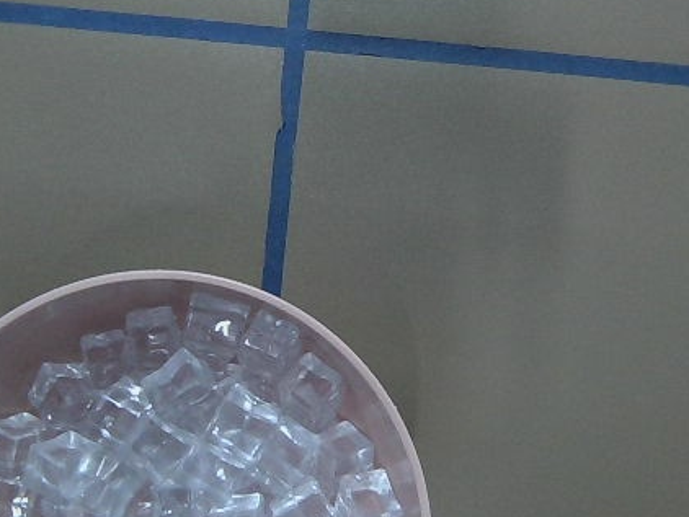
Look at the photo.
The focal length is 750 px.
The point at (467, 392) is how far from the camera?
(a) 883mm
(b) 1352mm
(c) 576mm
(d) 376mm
(d)
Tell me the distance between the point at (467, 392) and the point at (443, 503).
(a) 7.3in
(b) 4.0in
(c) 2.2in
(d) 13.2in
(c)
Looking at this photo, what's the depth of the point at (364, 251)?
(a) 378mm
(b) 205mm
(a)
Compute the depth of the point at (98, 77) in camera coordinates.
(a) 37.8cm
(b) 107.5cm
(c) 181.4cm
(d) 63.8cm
(a)
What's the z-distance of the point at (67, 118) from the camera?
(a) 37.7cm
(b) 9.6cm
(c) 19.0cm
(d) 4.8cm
(a)
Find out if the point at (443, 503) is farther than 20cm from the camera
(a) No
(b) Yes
(b)
